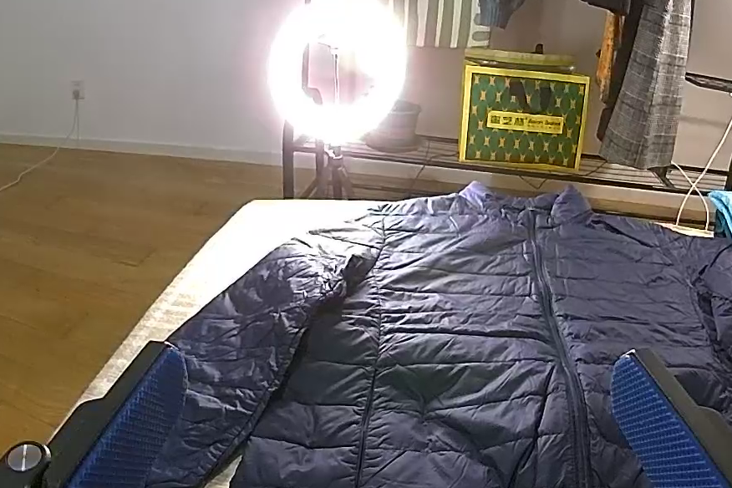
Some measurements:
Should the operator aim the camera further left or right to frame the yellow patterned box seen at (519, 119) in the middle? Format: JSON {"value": "right"}
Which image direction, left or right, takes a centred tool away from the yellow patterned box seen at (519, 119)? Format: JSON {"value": "left"}
